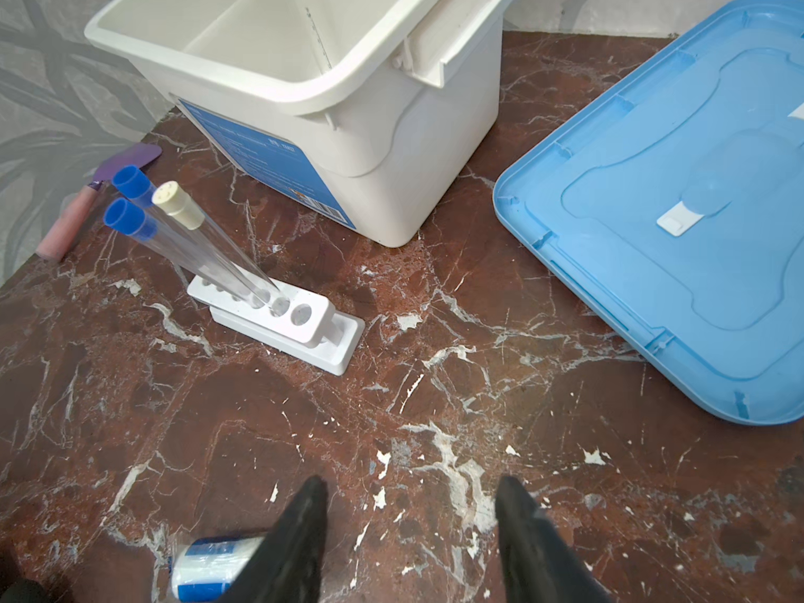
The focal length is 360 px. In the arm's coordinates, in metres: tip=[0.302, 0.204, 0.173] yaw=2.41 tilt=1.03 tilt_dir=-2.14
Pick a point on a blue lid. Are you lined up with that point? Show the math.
Blue lid: pixel (132, 183)
Going straight down, the gripper lands at: (473, 506)
Offset right in the picture ≈ -0.154 m
Offset up in the picture ≈ 0.146 m
Picture right, in the arm's axes = (cos(yaw), sin(yaw)) = (cos(2.41), sin(2.41)) = (-0.744, 0.668)
Picture up, in the arm's axes = (-sin(yaw), cos(yaw)) = (-0.668, -0.744)
Move = offset right * picture right + offset up * picture up = -0.154 * (-0.744, 0.668) + 0.146 * (-0.668, -0.744) = (0.017, -0.211) m
Goal = tip + move = (0.302, 0.204) + (0.017, -0.211) = (0.319, -0.007) m
Length of the move = sqrt(0.017^2 + (-0.211)^2) = 0.212 m
Lined up (within 0.02 m)? 0.212 >= 0.02, so no
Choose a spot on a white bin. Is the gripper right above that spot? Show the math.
White bin: pixel (333, 73)
Going straight down, the gripper lands at: (473, 506)
Offset right in the picture ≈ -0.030 m
Offset up in the picture ≈ 0.172 m
Picture right, in the arm's axes = (cos(yaw), sin(yaw)) = (cos(2.41), sin(2.41)) = (-0.744, 0.668)
Picture up, in the arm's axes = (-sin(yaw), cos(yaw)) = (-0.668, -0.744)
Move = offset right * picture right + offset up * picture up = -0.030 * (-0.744, 0.668) + 0.172 * (-0.668, -0.744) = (-0.093, -0.148) m
Goal = tip + move = (0.302, 0.204) + (-0.093, -0.148) = (0.209, 0.056) m
Length of the move = sqrt((-0.093)^2 + (-0.148)^2) = 0.175 m
Lined up (within 0.02 m)? 0.175 >= 0.02, so no
